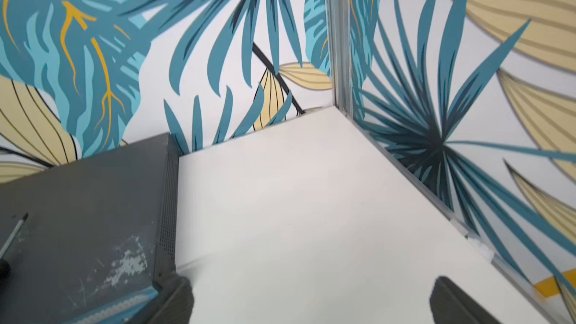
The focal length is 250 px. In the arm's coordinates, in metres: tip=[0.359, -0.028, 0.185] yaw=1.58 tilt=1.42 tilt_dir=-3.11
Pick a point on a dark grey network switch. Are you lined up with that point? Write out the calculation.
Dark grey network switch: pixel (66, 221)
Going straight down, the gripper lands: below the picture
Gap right in the picture ≈ -0.338 m
Gap up in the picture ≈ 0.158 m
Picture right, in the arm's axes = (cos(yaw), sin(yaw)) = (cos(1.58), sin(1.58)) = (-0.009, 1.000)
Picture up, in the arm's axes = (-sin(yaw), cos(yaw)) = (-1.000, -0.009)
Move = gap right * picture right + gap up * picture up = -0.338 * (-0.009, 1.000) + 0.158 * (-1.000, -0.009) = (-0.155, -0.339) m
Goal = tip + move = (0.359, -0.028) + (-0.155, -0.339) = (0.204, -0.367) m
Length of the move = sqrt((-0.155)^2 + (-0.339)^2) = 0.373 m
Lined up (within 0.02 m)? 0.373 >= 0.02, so no
